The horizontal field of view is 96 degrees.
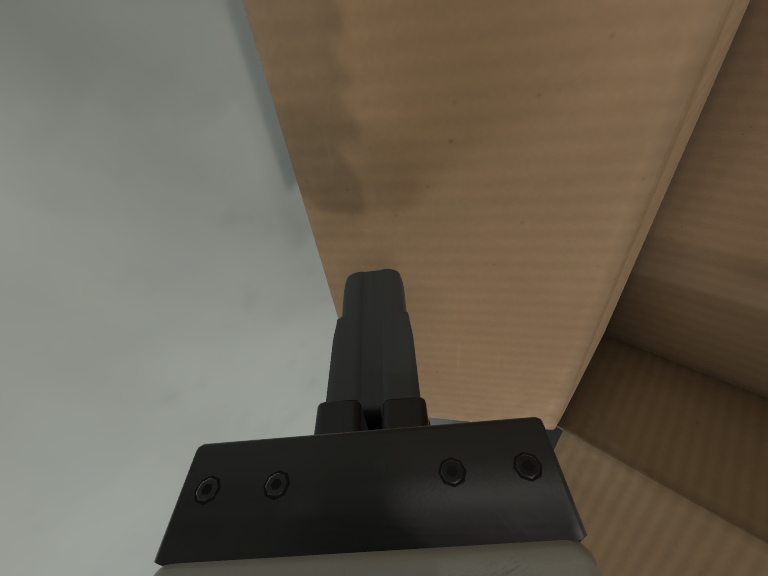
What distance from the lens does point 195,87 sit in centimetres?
25.3

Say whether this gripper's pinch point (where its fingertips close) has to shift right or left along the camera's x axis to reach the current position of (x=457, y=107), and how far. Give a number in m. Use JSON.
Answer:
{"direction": "right", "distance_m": 0.027}

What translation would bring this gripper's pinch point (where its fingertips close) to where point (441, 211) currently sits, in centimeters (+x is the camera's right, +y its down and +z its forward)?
(2.6, -3.1, 1.0)

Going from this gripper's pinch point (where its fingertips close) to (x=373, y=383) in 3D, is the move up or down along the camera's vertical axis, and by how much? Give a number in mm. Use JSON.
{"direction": "down", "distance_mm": 25}

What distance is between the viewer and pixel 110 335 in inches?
10.62

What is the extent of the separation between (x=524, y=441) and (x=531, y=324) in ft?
0.394

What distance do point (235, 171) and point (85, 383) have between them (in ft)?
0.673

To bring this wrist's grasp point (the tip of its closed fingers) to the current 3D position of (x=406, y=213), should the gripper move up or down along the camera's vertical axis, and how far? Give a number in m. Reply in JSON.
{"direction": "up", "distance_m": 0.031}

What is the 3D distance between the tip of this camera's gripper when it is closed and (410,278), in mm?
40

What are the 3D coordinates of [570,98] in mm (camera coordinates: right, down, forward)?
(58, -59, 107)

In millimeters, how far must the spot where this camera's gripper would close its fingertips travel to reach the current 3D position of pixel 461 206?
47

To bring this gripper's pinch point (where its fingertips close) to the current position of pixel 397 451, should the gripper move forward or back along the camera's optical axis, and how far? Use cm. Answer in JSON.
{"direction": "back", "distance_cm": 6.6}

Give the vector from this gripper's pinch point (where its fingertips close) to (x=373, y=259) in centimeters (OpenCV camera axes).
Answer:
(-0.2, -1.3, 3.2)

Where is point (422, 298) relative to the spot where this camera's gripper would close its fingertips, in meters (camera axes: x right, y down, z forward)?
(0.023, 0.006, 0.044)

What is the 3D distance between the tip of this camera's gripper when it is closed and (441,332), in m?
0.072

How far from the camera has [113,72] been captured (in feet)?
0.713

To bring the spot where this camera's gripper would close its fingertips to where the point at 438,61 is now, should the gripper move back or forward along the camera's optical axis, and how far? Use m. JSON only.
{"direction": "back", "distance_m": 0.024}

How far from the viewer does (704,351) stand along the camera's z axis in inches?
9.52

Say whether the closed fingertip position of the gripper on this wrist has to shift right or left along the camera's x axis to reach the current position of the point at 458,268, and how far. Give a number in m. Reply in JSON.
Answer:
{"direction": "right", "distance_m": 0.037}

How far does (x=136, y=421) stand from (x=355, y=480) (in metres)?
0.342
